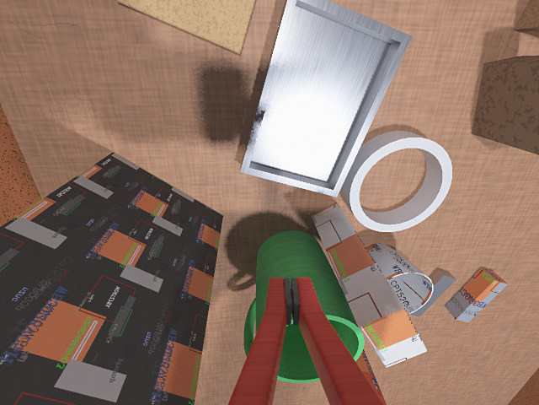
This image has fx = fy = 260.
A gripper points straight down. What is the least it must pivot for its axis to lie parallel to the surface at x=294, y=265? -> 2 degrees
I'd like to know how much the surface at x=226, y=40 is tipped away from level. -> 0 degrees
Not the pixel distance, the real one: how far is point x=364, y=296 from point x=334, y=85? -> 0.159 m
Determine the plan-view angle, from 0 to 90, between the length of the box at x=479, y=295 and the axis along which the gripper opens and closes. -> 69 degrees
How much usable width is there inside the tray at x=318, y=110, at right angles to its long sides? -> 0.079 m
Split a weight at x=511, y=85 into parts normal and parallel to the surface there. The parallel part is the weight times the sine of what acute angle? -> 90 degrees
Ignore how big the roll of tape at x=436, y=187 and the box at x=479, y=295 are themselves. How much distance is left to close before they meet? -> 0.145 m
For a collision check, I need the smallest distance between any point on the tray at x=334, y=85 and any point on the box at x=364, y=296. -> 0.017 m
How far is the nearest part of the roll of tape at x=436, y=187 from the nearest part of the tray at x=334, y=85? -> 0.005 m
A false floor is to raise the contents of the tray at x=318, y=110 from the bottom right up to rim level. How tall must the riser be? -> 0.014 m
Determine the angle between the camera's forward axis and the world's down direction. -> 28 degrees
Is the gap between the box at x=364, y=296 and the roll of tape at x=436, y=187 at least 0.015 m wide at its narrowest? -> no
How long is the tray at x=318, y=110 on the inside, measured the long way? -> 0.119 m
